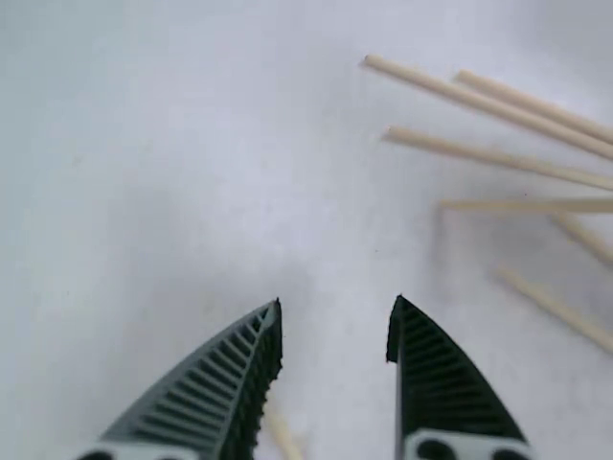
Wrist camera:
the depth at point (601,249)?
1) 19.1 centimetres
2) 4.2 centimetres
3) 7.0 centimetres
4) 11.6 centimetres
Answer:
1
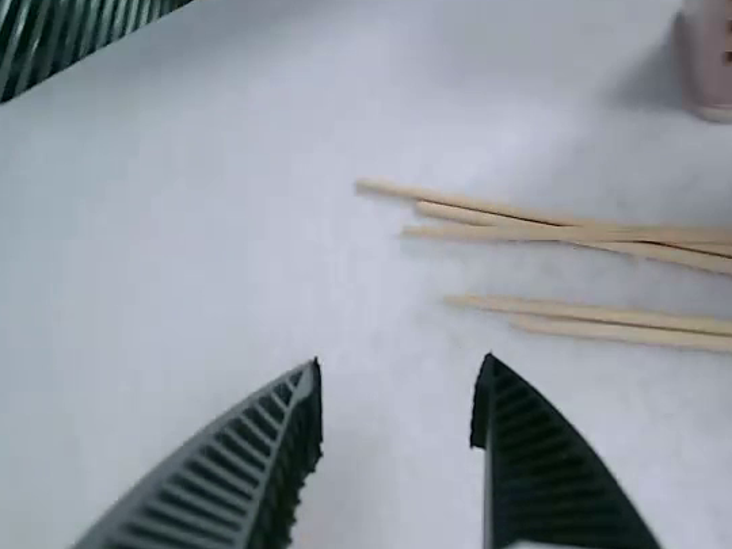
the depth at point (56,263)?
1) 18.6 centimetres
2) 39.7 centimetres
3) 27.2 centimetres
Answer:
2
